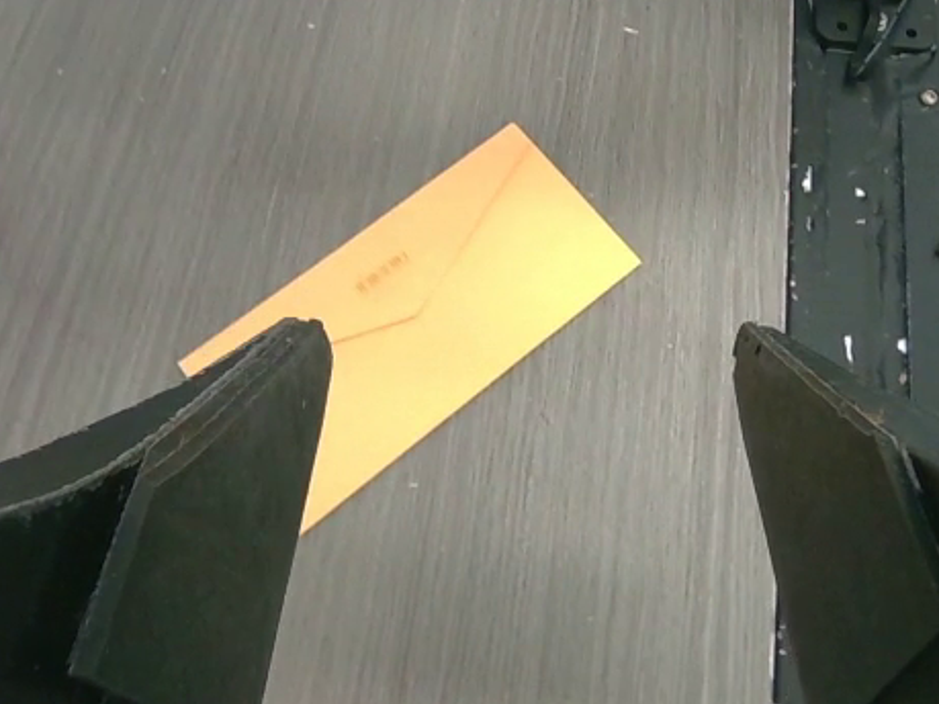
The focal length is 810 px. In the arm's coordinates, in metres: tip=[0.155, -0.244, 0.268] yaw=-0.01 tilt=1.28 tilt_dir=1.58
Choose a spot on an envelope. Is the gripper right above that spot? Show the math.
Envelope: at (438, 297)
Where the gripper would land: (558, 488)
Gap right in the image ≈ -0.062 m
Gap up in the image ≈ 0.095 m
Image right, in the arm's axes = (cos(yaw), sin(yaw)) = (cos(-0.01), sin(-0.01)) = (1.000, -0.010)
Image up, in the arm's axes = (-sin(yaw), cos(yaw)) = (0.010, 1.000)
Move = gap right × image right + gap up × image up = -0.062 × (1.000, -0.010) + 0.095 × (0.010, 1.000) = (-0.061, 0.096) m
Target = tip + move = (0.155, -0.244) + (-0.061, 0.096) = (0.094, -0.148) m
Length of the move = √((-0.061)² + 0.096²) = 0.114 m
Lined up (within 0.02 m)? 0.114 ≥ 0.02, so no
